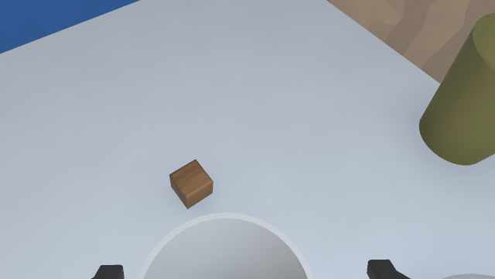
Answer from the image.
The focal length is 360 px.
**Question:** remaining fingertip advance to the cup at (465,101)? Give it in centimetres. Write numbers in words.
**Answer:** Twelve centimetres

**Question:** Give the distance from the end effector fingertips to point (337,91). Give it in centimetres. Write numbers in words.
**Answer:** Twenty-three centimetres

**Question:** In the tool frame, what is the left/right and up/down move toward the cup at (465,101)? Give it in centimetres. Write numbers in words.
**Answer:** Sixteen centimetres to the right, five centimetres up

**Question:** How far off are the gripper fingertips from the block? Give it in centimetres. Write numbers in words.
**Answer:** Ten centimetres

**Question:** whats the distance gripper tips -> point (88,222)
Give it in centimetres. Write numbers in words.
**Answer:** Fourteen centimetres

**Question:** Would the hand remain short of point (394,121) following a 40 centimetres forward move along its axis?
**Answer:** No

